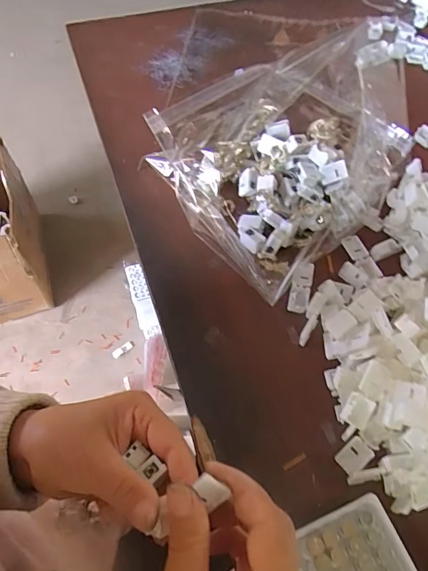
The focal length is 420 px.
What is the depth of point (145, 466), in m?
0.262
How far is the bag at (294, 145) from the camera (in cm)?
42.2
